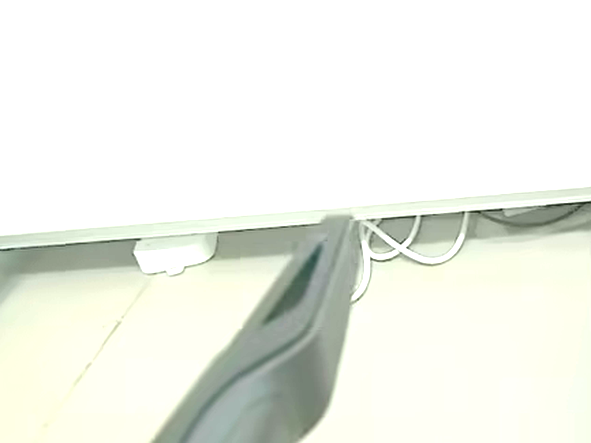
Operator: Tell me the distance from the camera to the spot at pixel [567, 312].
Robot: 656 millimetres
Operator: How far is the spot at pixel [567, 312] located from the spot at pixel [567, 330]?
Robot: 24 millimetres
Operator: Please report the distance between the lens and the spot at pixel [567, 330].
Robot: 639 millimetres
